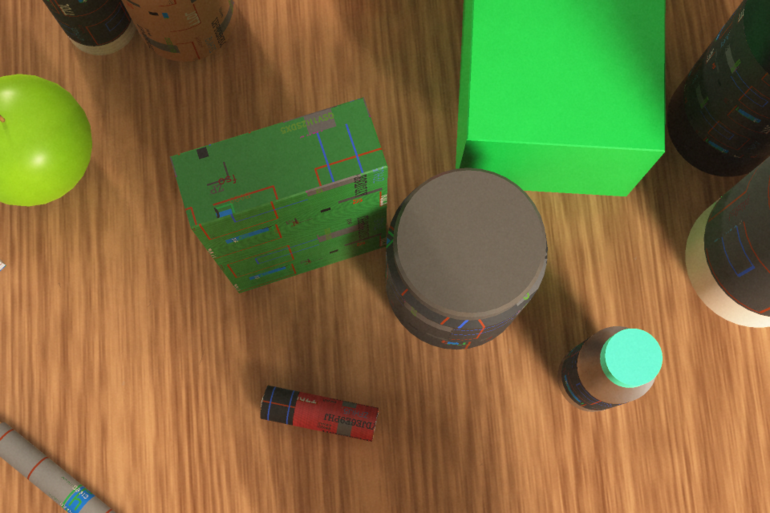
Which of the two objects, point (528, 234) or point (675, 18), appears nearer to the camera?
point (528, 234)

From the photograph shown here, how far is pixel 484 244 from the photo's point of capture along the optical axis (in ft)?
1.83

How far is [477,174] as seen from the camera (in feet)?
1.85

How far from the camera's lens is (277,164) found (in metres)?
0.50

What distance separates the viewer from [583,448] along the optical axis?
2.132ft

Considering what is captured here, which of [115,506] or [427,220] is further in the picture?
[115,506]

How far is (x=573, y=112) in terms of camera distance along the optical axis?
59.4cm

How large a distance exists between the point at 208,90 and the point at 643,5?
0.932 ft

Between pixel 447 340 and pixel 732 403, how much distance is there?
0.621 feet

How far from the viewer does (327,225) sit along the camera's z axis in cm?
57.6

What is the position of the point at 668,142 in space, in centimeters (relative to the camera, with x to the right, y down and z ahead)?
(18.7, -7.5, 69.2)

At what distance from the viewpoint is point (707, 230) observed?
63.2 cm

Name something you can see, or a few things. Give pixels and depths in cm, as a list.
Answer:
- bottle (609, 369): 54.7 cm
- box (288, 195): 50.1 cm

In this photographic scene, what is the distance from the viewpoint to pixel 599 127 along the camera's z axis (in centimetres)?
59.2

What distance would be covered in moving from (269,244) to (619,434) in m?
0.25

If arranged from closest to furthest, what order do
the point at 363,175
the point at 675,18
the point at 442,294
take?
the point at 363,175, the point at 442,294, the point at 675,18

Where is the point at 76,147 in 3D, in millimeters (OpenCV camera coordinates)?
(-187, -66, 635)

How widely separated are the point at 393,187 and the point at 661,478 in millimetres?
248
